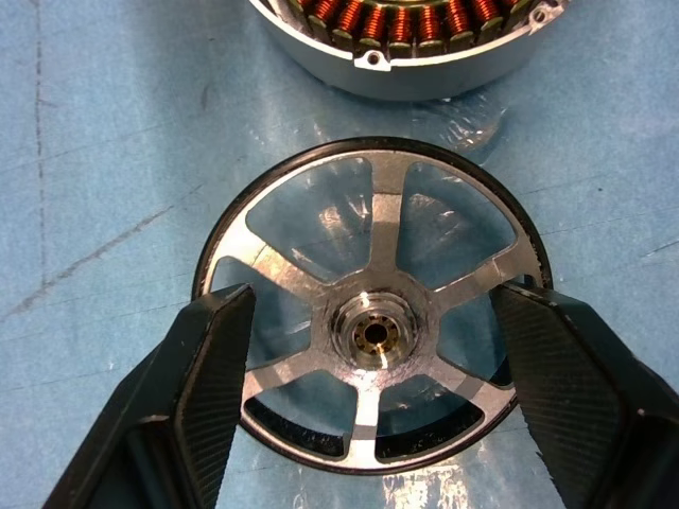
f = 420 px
dist the point at column 440, row 84 to the point at column 653, row 360 (inches): 3.7
farther target (the point at column 266, row 260, the point at column 262, row 141): point at column 262, row 141
range the point at column 567, row 306 to the point at column 266, row 260 (inches): 2.6
direct distance the point at column 262, row 141–the point at column 178, row 241 (inches): 1.6
more remote of the point at column 567, row 306 and the point at column 653, row 360: point at column 653, row 360
depth to the point at column 178, row 241 (inches): 5.1
